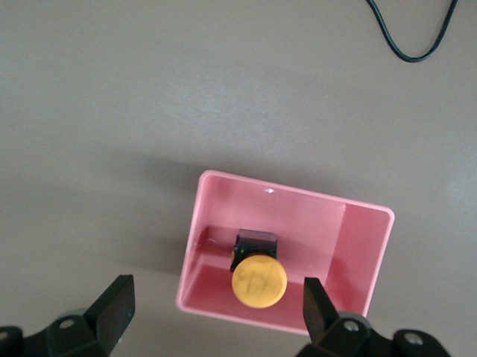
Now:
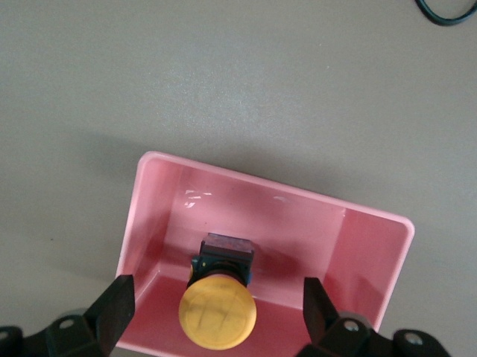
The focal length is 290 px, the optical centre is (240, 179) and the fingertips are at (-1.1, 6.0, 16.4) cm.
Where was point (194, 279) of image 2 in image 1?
[237, 260]
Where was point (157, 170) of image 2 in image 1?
[209, 184]
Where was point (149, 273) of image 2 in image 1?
[197, 262]
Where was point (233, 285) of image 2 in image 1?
[270, 260]
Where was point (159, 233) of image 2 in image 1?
[204, 231]
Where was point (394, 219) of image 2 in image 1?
[380, 209]
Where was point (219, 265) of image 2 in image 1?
[254, 250]
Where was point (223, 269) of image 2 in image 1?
[259, 252]
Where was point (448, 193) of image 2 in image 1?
[424, 188]
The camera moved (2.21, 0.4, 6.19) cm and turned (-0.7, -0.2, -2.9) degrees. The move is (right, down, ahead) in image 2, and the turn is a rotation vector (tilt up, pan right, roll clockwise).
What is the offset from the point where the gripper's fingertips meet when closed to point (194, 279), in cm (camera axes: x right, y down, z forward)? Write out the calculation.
Same point in image 1: (237, 260)
Lens distortion: small
Corrected for the turn = (237, 260) rotated by (0.7, 0.2, 2.9) degrees = (234, 256)
Disparity in x = 234 - 194 = 40 px
Pixels from centre = 234 - 240 = -6 px
Depth = (focal length × move right - pixels from centre × move ahead) / disparity = (290 × 2.21 - (-6) × 6.19) / 40 = (640.9 - (-37.14)) / 40 = 678.04 / 40 = 17.0 cm
Right of the camera = (x - centre x) × depth / focal length = (194 - 240) × 17.0 / 290 = -2.7 cm
Down from the camera = (y - centre y) × depth / focal length = (279 - 179) × 17.0 / 290 = 5.9 cm
From the fingertips = (right, down, depth) - fingertips = (-2.7, 5.9, 17.0) - (-1.1, 6.0, 16.4) = (-1.6, -0.1, 0.6) cm
Between the fingers? maybe
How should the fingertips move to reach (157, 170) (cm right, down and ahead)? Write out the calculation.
Same point in image 1: (209, 184)
Lens distortion: small
Corrected for the turn = (209, 184) rotated by (0.7, 0.2, 2.9) degrees = (210, 179)
Disparity in x = 210 - 157 = 53 px
Pixels from centre = 210 - 240 = -30 px
Depth = (focal length × move right - pixels from centre × move ahead) / disparity = (290 × 2.21 - (-30) × 6.19) / 53 = (640.9 - (-185.7)) / 53 = 826.6 / 53 = 15.6 cm
Right of the camera = (x - centre x) × depth / focal length = (157 - 240) × 15.6 / 290 = -4.5 cm
Down from the camera = (y - centre y) × depth / focal length = (170 - 179) × 15.6 / 290 = -0.5 cm
From the fingertips = (right, down, depth) - fingertips = (-4.5, -0.5, 15.6) - (-1.1, 6.0, 16.4) = (-3.4, -6.5, -0.8) cm
Between the fingers? no
